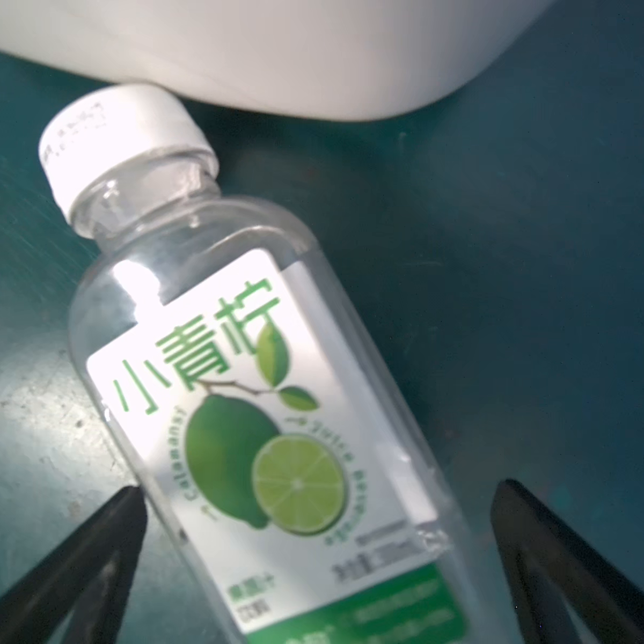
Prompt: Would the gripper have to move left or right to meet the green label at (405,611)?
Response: Right.

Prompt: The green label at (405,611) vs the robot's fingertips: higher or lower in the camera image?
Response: Lower.

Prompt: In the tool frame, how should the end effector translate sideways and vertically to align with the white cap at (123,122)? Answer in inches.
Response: Left: 1.7 inches, then up: 3.3 inches.

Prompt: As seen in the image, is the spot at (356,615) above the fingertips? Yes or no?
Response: No.

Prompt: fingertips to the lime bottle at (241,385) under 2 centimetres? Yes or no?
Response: No.

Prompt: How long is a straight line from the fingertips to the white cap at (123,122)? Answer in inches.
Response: 3.9 inches.

